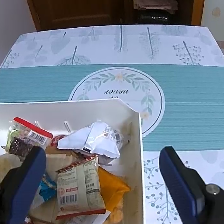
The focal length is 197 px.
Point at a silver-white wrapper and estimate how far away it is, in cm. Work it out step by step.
Position in the image: (95, 139)
Edge pixels: (88, 152), (93, 122)
Size in the image = √((93 − 88)² + (152 − 122)²) = 30 px
Actual size ≈ 4.2 cm
Depth = focal length × actual size ÷ size in the image = 197 × 4.2 ÷ 30 = 27.6 cm
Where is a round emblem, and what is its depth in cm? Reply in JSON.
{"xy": [118, 91], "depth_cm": 42.0}
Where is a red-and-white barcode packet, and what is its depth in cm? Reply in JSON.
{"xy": [78, 187], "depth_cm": 22.5}
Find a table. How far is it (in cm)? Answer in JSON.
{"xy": [198, 81], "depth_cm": 40.9}
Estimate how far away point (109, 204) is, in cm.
22.3
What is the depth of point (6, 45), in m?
1.31
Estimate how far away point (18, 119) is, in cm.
34.3
